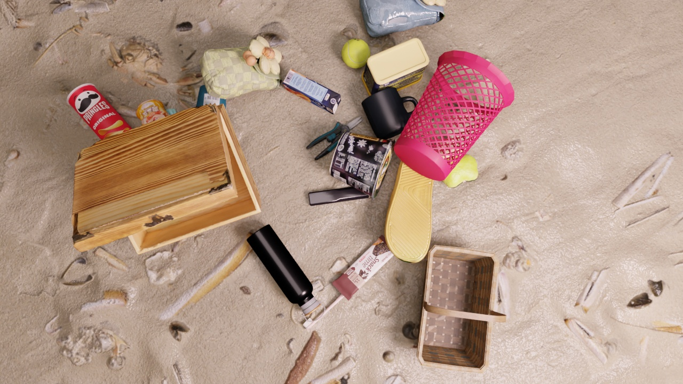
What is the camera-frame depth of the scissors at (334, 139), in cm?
112.2
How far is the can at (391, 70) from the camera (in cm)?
109.6
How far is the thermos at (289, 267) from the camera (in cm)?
106.8
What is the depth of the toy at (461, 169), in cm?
111.1
